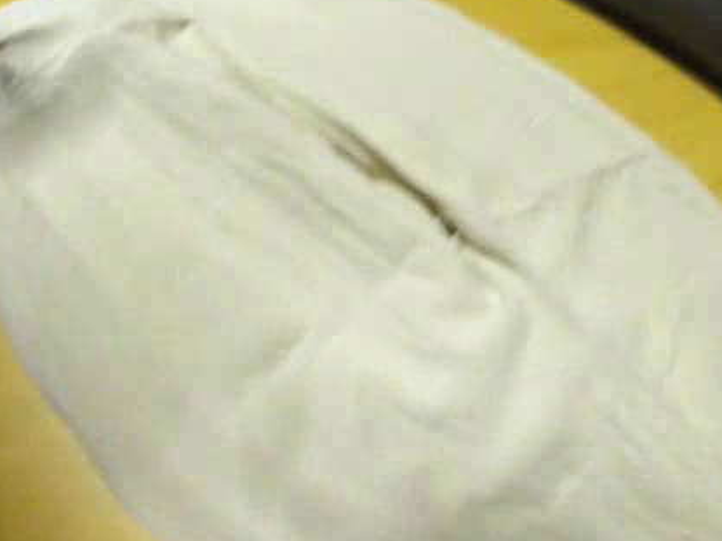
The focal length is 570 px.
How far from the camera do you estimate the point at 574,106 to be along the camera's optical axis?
342mm

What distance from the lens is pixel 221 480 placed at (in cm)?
19.0

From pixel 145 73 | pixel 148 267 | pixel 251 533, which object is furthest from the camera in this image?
pixel 145 73

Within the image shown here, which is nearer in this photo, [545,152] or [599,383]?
[599,383]

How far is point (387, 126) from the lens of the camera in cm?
30.7

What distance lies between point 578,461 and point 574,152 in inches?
8.15

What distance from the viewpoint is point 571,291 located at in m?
0.245

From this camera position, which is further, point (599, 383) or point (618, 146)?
point (618, 146)

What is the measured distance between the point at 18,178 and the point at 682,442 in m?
0.392

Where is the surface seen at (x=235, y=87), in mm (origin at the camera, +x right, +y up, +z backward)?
(-80, 134, -334)

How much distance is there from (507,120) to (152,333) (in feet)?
0.786

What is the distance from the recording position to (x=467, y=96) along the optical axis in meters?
0.333

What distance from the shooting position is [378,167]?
0.289m

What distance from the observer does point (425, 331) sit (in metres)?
0.230

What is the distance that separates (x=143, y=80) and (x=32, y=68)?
0.449 feet

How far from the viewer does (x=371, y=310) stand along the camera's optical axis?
0.236 m

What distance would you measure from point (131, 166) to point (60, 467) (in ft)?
0.605

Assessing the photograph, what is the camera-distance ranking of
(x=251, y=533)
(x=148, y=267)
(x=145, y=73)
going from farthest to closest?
(x=145, y=73)
(x=148, y=267)
(x=251, y=533)

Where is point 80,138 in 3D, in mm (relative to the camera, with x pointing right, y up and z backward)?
(-175, 100, -311)

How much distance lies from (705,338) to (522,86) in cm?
22.0

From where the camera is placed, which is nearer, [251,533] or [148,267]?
[251,533]

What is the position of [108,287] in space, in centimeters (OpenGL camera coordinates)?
(-11.8, -0.5, -24.2)

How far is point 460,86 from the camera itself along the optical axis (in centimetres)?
34.0
